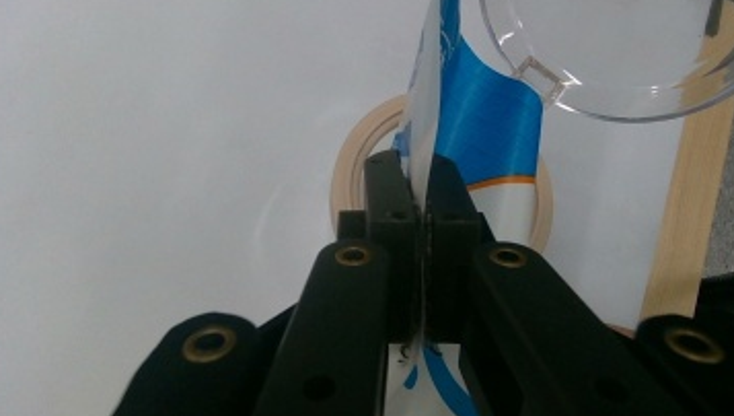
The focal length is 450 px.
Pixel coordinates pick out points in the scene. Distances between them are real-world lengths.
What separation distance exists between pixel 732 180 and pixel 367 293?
49.25 inches

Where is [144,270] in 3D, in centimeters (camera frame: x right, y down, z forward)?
(-11.4, 3.2, 23.2)

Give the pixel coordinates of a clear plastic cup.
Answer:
(642,23)

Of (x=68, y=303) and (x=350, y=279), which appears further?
(x=68, y=303)

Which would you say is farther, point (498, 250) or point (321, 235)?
point (321, 235)

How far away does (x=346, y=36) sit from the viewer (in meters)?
0.270

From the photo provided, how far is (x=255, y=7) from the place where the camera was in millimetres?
269

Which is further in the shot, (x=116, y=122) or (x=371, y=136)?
(x=116, y=122)

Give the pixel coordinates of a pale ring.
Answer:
(352,159)

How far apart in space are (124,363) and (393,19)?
0.243 m

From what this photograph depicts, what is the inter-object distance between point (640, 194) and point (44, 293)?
0.335 meters

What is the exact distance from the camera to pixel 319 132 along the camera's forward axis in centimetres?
25.6

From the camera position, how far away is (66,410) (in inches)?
8.50

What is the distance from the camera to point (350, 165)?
0.156 metres

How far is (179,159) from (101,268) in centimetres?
6.8

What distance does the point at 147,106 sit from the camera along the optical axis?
0.822 ft

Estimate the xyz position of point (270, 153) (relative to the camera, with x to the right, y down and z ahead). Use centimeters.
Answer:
(-5.4, -3.1, 25.1)

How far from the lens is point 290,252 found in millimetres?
241

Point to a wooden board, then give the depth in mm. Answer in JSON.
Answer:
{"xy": [693, 188], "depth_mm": 280}

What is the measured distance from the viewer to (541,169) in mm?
162
